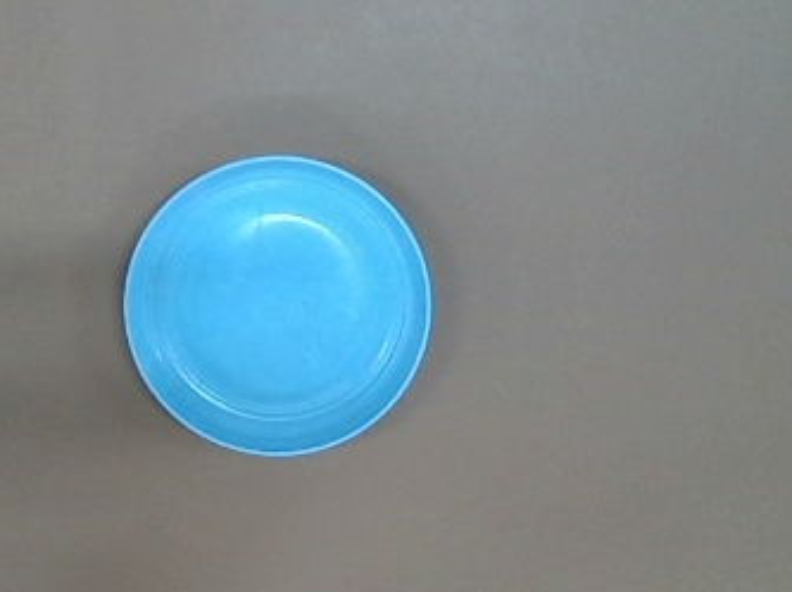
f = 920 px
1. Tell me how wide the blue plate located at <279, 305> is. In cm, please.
About 20.0 cm, judging by the image.
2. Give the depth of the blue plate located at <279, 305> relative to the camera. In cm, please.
Estimated at 61.5 cm.
